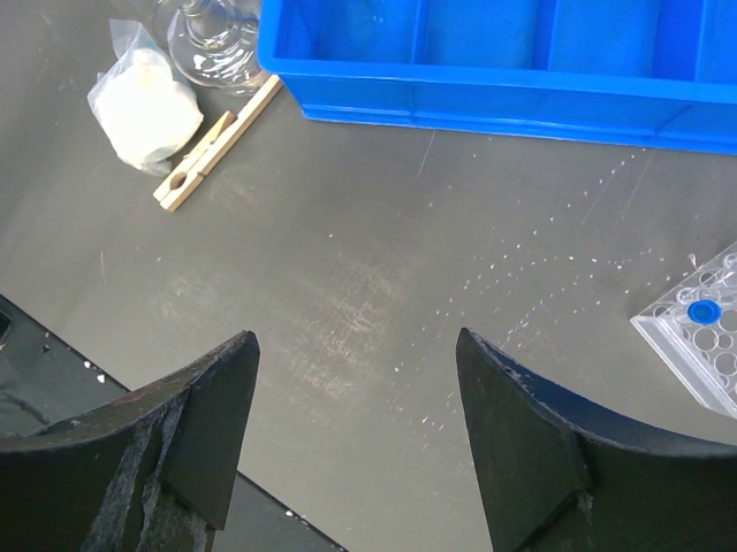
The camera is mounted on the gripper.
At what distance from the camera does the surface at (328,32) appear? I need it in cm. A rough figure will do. 35
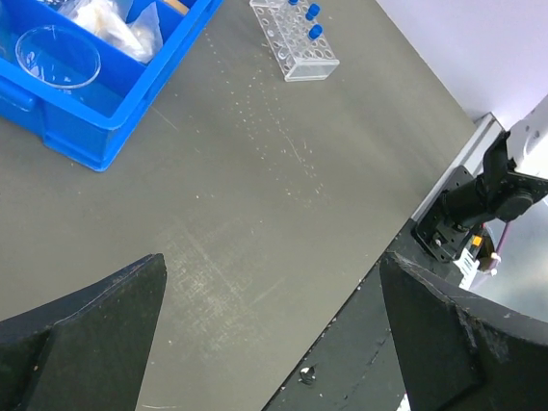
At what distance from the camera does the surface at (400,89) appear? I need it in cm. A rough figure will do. 64
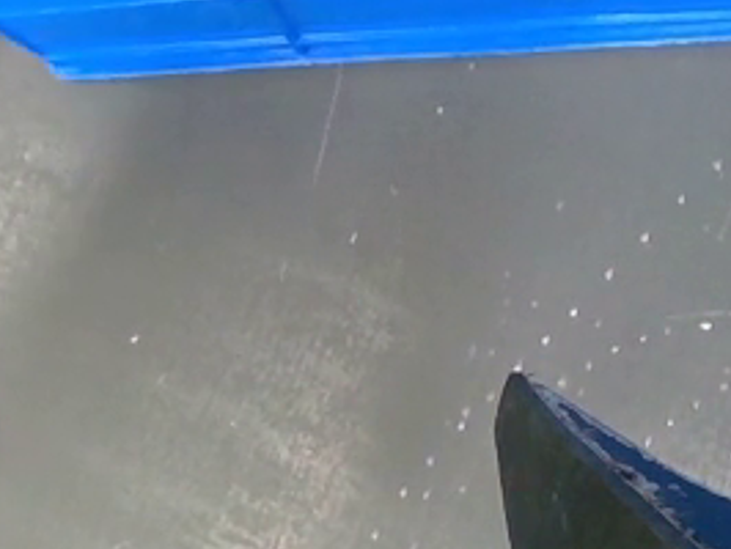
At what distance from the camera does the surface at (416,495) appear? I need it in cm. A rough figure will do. 33
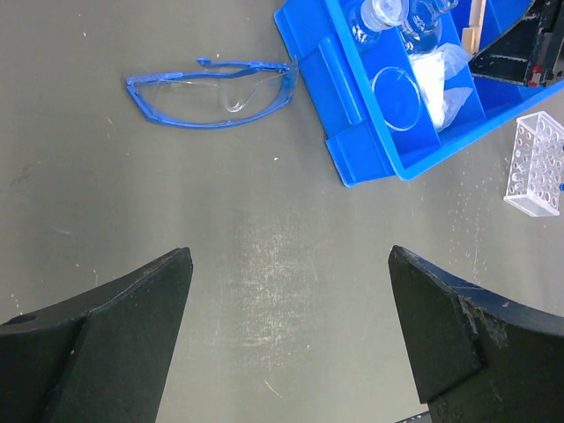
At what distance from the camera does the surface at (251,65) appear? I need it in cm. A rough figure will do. 32
